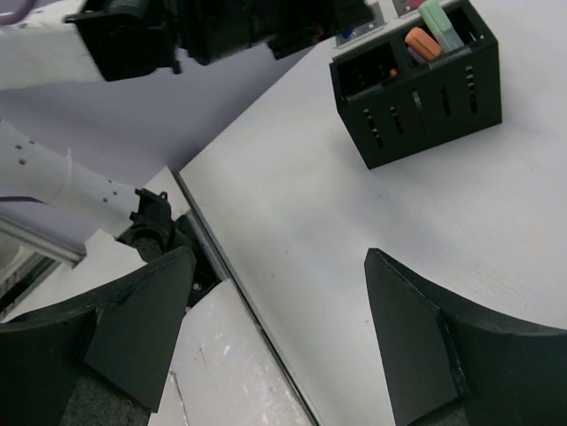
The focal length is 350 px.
Which is the more faraway one, pixel (x=260, y=284) or pixel (x=480, y=206)? Answer in JSON. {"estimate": "pixel (x=260, y=284)"}
How far do you reckon pixel (x=421, y=96) is from pixel (x=201, y=362), in inches? Answer in JSON. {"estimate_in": 18.1}
Checking: how far is pixel (x=201, y=362) from my camera right now, in inches? Answer in JSON. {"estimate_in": 19.3}
What is the depth value of pixel (x=421, y=96), in inches? Answer in JSON. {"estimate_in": 16.6}
how far away is pixel (x=40, y=407) from the camera in this shot
Answer in inches. Answer in JSON. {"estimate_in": 2.6}
If I'm looking through this camera, how far away is pixel (x=494, y=214), in inches? Answer in JSON. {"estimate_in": 15.9}
